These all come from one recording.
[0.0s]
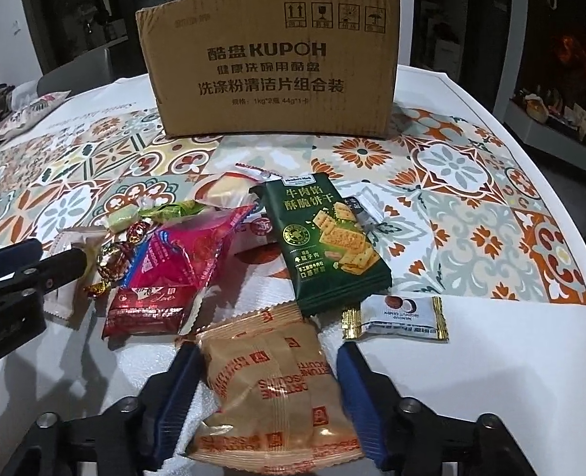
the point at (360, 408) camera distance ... 83 millimeters
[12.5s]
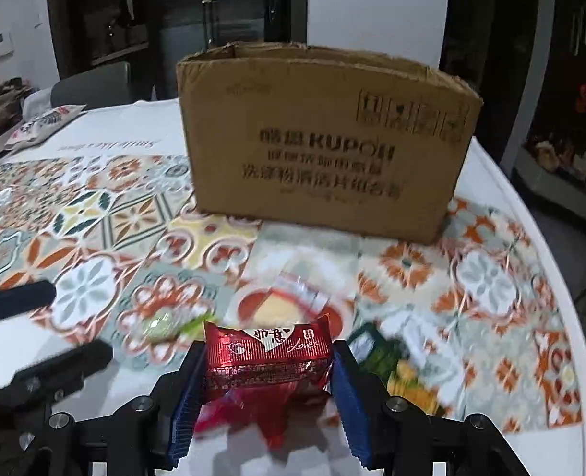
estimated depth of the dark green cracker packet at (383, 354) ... 160 millimeters
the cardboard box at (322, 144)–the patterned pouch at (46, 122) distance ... 731 millimeters
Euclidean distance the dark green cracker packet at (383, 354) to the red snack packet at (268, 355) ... 93 millimeters
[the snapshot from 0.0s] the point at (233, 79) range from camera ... 242 millimeters
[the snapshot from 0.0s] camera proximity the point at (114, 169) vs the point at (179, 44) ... the point at (179, 44)
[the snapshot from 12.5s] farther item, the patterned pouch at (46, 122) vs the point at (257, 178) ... the patterned pouch at (46, 122)
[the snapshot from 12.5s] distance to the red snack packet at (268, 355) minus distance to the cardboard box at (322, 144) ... -120 millimeters
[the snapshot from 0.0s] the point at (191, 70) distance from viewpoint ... 234 millimeters
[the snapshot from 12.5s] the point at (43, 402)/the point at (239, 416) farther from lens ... the point at (239, 416)
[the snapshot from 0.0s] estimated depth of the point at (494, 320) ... 141 millimeters
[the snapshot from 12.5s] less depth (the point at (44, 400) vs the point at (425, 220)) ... the point at (44, 400)
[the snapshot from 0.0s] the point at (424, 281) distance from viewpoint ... 162 millimeters
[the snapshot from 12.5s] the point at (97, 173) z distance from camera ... 362 millimeters
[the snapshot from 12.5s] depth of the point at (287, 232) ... 274 millimeters
